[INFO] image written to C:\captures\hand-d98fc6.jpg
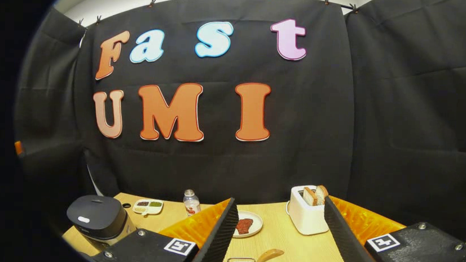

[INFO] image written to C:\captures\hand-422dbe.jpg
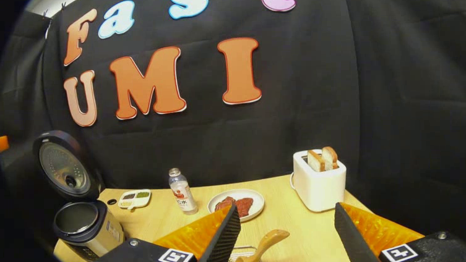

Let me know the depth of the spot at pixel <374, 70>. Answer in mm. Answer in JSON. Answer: {"estimate_mm": 655}
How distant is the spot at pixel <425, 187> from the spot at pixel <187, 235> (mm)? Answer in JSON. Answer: {"estimate_mm": 845}
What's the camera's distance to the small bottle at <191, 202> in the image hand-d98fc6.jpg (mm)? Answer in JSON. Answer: {"estimate_mm": 650}
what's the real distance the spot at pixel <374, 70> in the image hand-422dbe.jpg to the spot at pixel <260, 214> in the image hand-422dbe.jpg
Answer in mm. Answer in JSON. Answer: {"estimate_mm": 803}
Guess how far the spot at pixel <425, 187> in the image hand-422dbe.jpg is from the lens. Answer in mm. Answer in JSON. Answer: {"estimate_mm": 456}
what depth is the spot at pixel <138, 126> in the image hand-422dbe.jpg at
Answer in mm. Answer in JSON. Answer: {"estimate_mm": 841}
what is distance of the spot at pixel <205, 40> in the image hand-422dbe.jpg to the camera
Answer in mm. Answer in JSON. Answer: {"estimate_mm": 742}
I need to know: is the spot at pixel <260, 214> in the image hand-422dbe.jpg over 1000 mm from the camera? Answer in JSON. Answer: {"estimate": false}
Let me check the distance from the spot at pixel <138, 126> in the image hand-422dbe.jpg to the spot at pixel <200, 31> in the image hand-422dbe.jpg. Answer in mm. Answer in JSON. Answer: {"estimate_mm": 540}
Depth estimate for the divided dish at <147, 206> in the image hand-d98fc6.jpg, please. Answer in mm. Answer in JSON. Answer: {"estimate_mm": 805}
